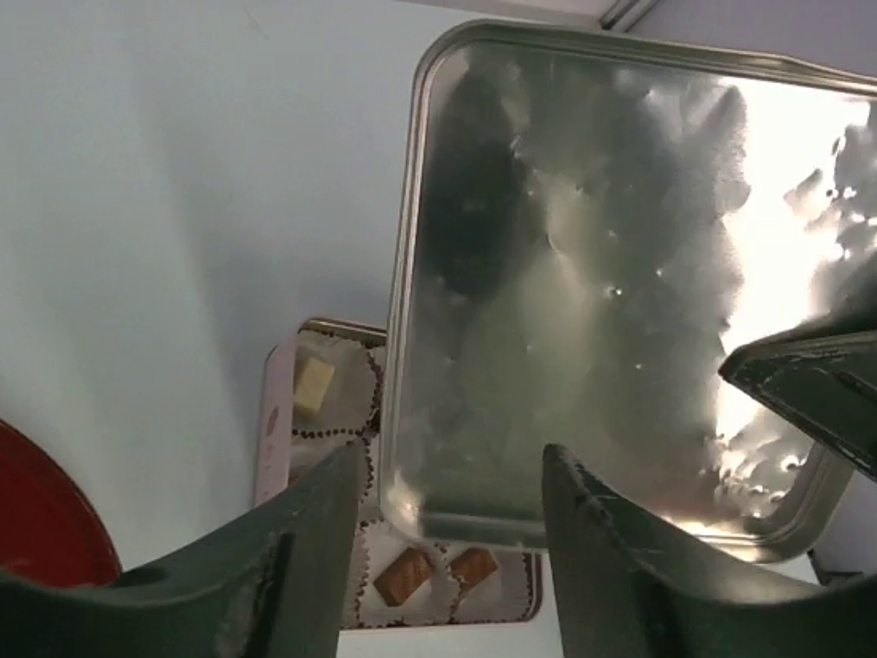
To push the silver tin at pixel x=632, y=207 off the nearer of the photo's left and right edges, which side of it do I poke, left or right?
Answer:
left
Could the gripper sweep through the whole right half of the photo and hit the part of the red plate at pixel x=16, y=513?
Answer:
no
